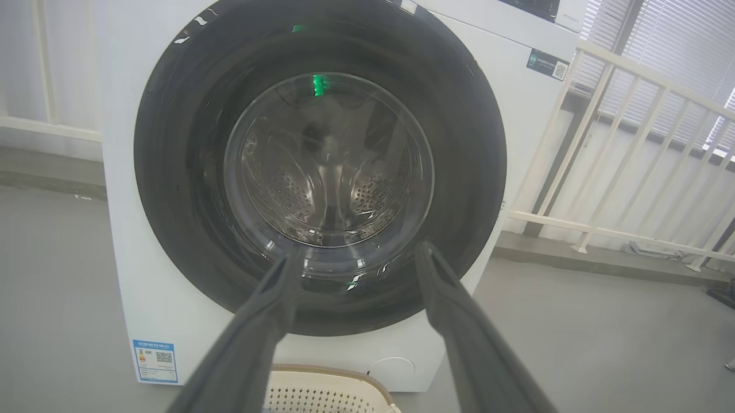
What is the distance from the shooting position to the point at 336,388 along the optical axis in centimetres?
47.7

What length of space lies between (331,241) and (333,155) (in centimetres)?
14.3

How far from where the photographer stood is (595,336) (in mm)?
930

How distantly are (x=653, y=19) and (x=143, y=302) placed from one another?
1.991 meters

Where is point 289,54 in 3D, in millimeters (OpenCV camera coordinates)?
(-85, -159, 306)

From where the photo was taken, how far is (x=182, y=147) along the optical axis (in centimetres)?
32.5

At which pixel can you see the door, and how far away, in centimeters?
(178, 171), 33.4 centimeters

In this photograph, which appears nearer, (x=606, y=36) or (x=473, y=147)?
(x=473, y=147)

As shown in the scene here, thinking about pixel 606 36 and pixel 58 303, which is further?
pixel 606 36

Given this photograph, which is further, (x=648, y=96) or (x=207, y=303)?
(x=648, y=96)

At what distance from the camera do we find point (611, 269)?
135.0 cm

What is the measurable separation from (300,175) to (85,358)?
572mm

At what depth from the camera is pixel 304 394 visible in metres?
0.474

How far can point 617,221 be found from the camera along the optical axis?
1.419m

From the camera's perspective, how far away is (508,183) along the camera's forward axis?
42.5 cm

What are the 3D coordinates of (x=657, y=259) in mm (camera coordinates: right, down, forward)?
(1610, 330, 1491)

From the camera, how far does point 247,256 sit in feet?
1.294

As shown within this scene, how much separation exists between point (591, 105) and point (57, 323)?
6.207 ft
